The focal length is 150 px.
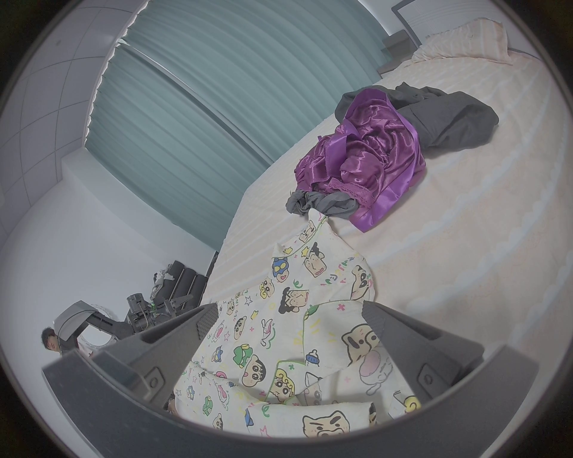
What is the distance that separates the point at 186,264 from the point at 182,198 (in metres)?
0.894

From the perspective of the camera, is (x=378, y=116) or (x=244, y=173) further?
(x=244, y=173)

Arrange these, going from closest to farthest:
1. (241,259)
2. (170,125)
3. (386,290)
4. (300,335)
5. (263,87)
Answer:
1. (386,290)
2. (300,335)
3. (241,259)
4. (263,87)
5. (170,125)

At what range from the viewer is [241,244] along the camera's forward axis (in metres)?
0.575

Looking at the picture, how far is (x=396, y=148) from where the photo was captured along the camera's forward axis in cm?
17.7

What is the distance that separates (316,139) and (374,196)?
0.666 meters

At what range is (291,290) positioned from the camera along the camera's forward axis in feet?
0.794

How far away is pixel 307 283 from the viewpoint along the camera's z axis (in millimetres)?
232

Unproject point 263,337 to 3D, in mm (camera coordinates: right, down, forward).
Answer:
(-36, 176, 218)

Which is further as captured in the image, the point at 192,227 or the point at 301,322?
the point at 192,227

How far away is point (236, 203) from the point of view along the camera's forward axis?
5.890ft

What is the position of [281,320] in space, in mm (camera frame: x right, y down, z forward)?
(-7, 140, 217)

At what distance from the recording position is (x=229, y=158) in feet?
4.738

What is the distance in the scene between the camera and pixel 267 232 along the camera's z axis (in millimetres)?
474

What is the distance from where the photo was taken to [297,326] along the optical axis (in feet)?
0.634

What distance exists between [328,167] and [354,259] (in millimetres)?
160

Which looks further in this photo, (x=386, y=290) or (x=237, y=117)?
(x=237, y=117)

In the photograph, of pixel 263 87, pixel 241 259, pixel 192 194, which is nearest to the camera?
pixel 241 259

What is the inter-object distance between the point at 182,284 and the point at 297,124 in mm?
2193

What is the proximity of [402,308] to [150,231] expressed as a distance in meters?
2.429

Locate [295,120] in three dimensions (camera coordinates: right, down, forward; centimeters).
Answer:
(8.5, -96.5, 120.5)

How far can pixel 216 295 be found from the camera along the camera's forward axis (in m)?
0.481

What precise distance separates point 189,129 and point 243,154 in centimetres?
60.8
